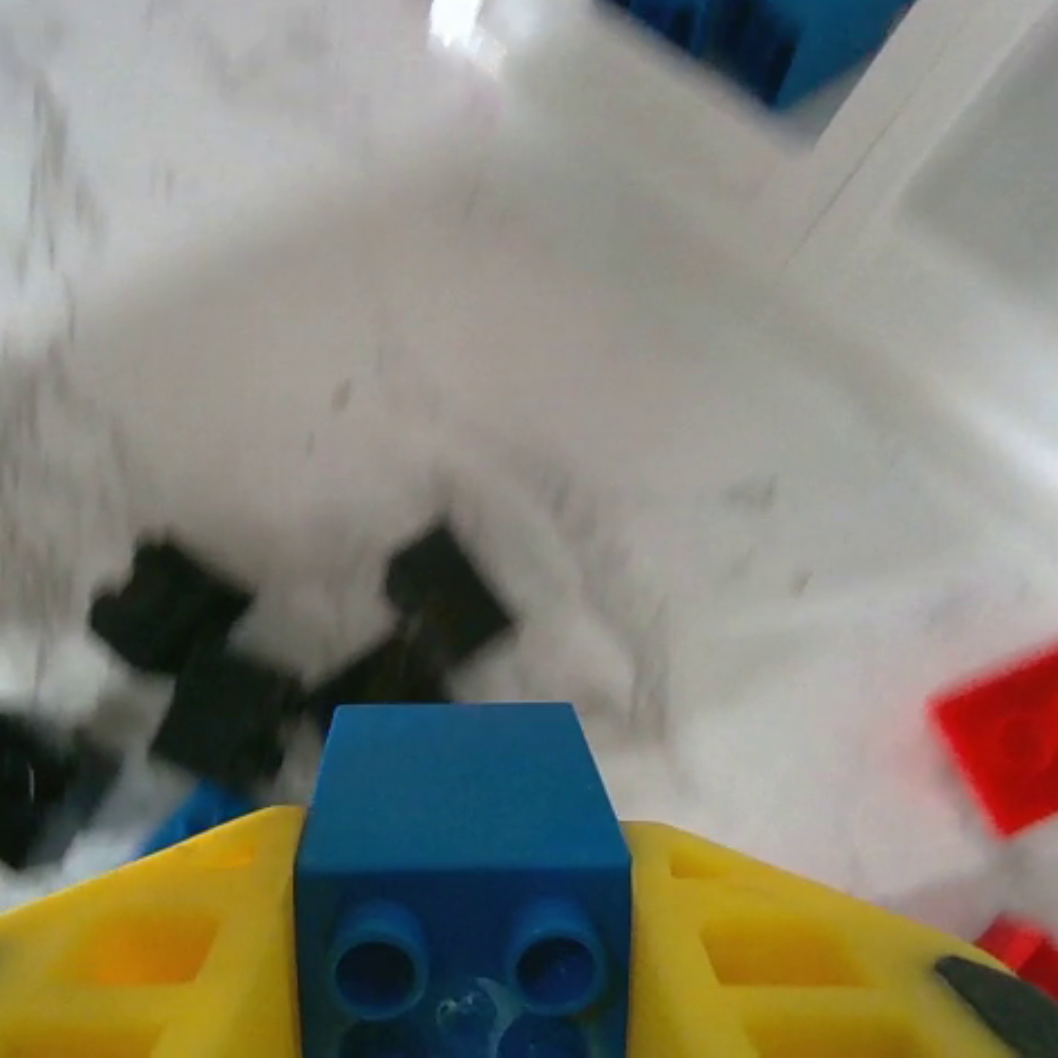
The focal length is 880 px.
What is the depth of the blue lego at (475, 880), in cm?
7.7
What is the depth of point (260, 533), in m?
0.246
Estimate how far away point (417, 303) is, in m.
0.257
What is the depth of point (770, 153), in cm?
20.6
